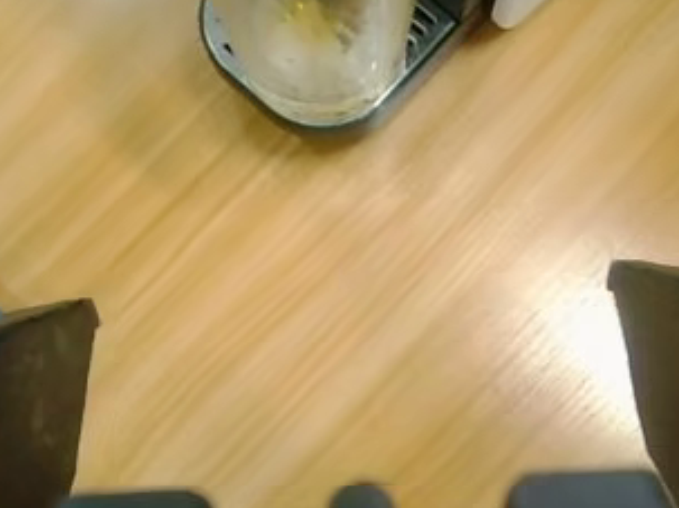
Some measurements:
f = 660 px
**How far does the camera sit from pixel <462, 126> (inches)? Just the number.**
11.2

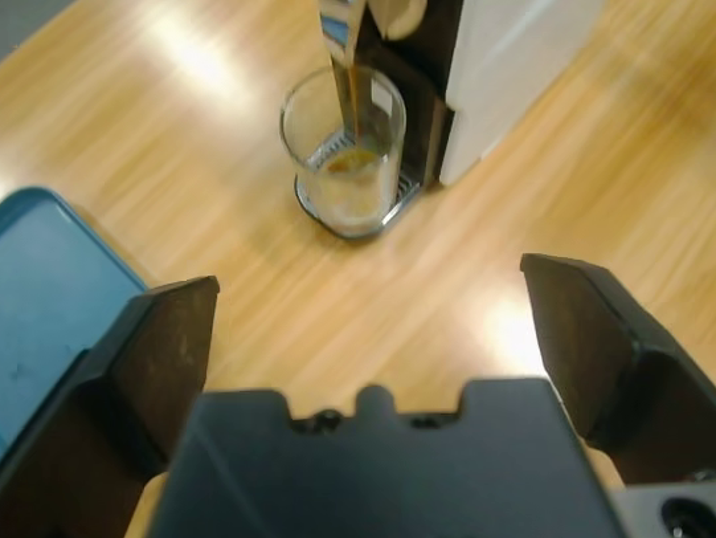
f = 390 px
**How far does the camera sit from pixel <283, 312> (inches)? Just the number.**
12.1

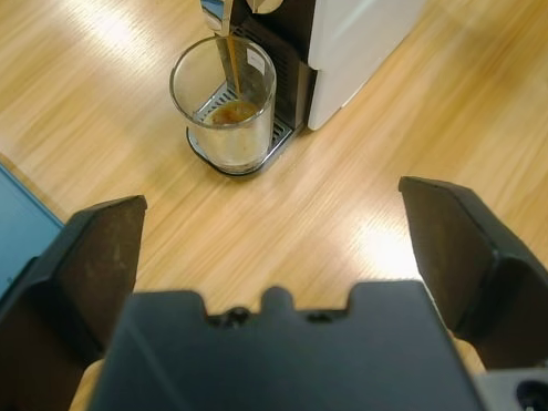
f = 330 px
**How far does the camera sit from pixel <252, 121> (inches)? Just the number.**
9.1

